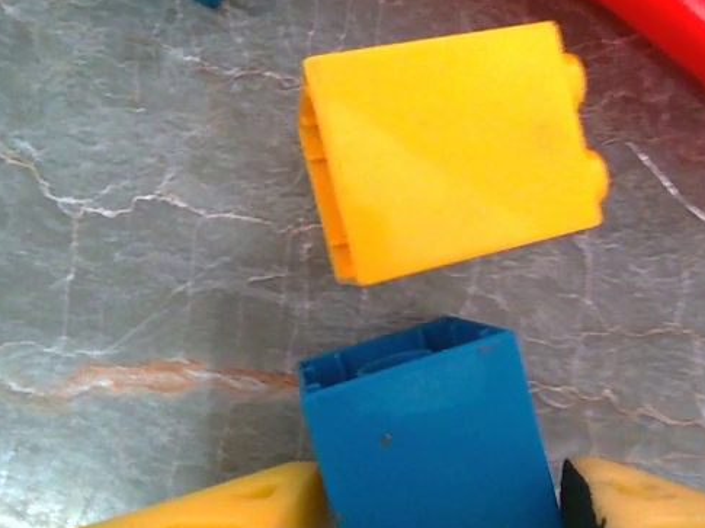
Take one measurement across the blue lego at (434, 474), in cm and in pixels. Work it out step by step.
Actual span ≈ 3.0 cm
Edges: (331, 502), (541, 446)
Span in the image = √((541 − 331)² + (502 − 446)²) = 217 px
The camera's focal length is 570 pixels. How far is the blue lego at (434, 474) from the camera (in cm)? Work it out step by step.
Depth = focal length × actual span / span in the image = 570 × 3.0 / 217 = 7.9 cm
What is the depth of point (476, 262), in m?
0.115
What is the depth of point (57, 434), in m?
0.096
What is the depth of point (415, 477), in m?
0.076
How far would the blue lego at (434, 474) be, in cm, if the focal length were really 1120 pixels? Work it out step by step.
Depth = focal length × actual span / span in the image = 1120 × 3.0 / 217 = 15.5 cm
